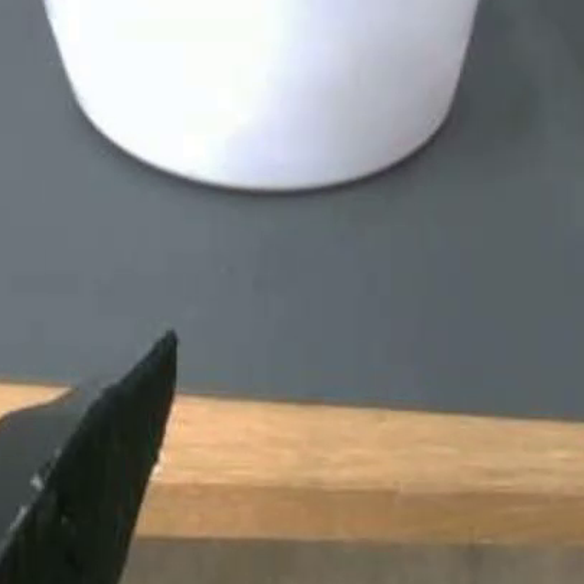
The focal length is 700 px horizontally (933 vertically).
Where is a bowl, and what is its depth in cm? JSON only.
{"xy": [263, 32], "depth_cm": 24.0}
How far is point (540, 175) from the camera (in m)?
0.32
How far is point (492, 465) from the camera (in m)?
0.23
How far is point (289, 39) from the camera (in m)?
0.24
